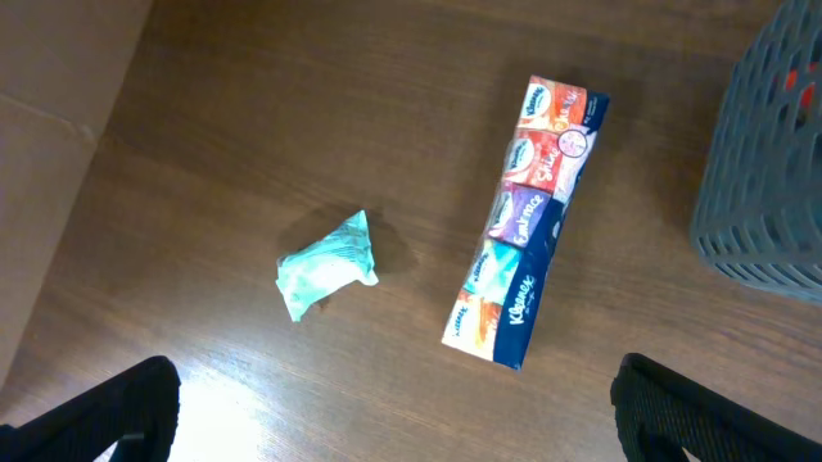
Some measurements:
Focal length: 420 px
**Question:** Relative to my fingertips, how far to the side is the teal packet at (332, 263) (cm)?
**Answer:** That's 8.1 cm left.

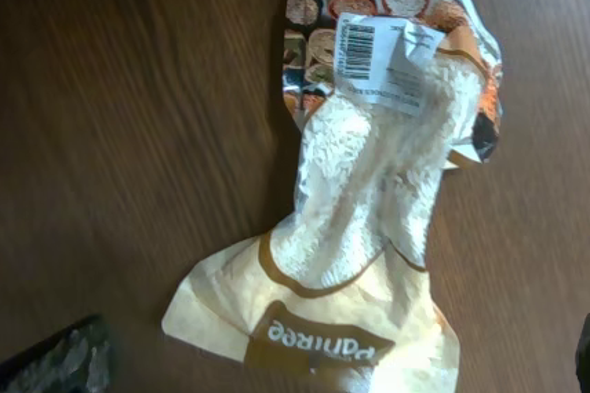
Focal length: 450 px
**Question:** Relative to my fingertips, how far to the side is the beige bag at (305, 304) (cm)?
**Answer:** That's 2.1 cm left.

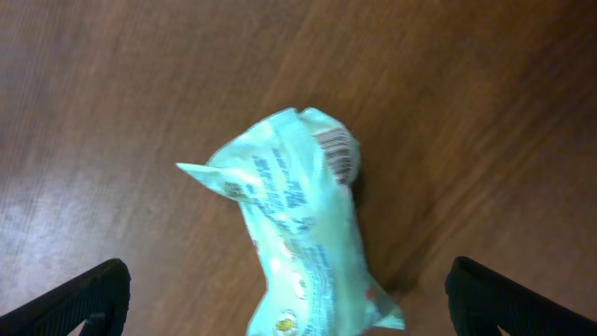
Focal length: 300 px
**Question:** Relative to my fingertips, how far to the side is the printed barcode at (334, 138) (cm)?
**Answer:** That's 1.5 cm right.

